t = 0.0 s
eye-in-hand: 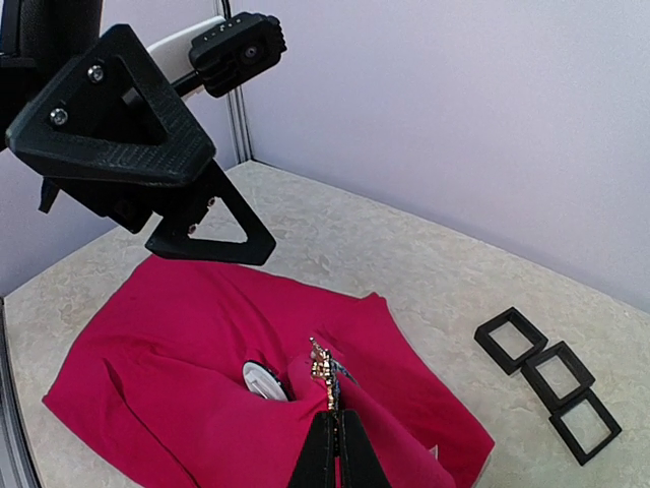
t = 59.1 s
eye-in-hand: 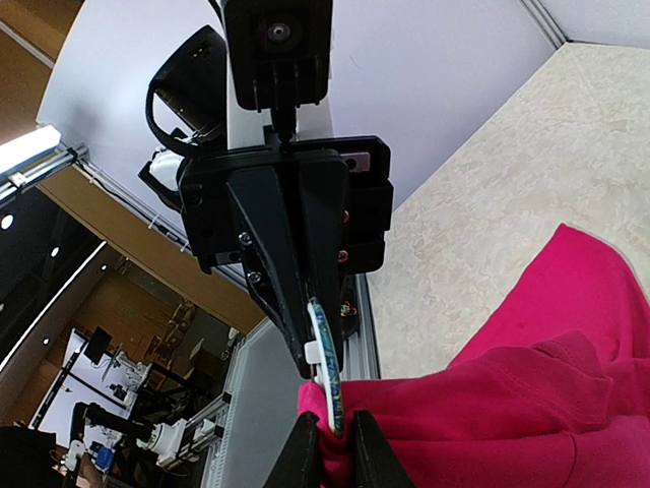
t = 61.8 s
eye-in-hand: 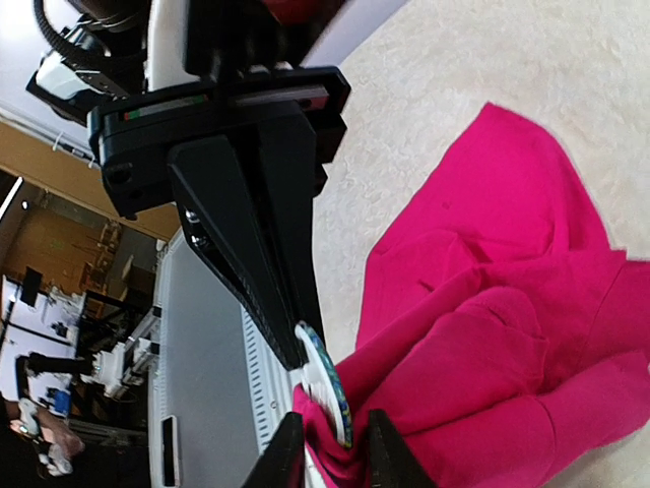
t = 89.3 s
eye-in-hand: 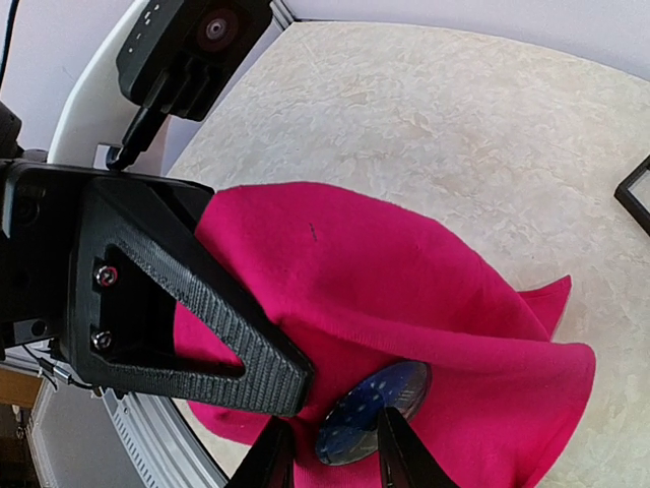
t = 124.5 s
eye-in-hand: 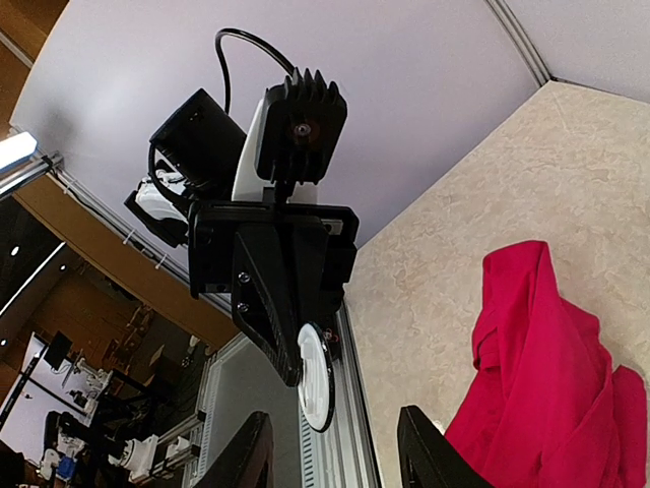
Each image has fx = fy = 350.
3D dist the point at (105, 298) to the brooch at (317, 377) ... 524.1cm
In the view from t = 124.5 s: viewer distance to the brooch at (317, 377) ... 12.2cm
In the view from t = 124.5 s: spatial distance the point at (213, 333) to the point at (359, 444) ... 155.3cm
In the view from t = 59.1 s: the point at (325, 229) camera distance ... 11.9cm
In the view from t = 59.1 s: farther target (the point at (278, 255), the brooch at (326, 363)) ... the point at (278, 255)
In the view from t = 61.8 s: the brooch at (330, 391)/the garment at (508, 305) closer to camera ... the brooch
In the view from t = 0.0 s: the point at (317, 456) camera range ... 6.7cm
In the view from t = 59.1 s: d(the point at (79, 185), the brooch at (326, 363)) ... 192.2cm
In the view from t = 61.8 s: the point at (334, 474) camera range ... 7.5cm
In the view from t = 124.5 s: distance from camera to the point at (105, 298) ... 422.2cm
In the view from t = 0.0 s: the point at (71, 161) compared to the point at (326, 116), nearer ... the point at (71, 161)
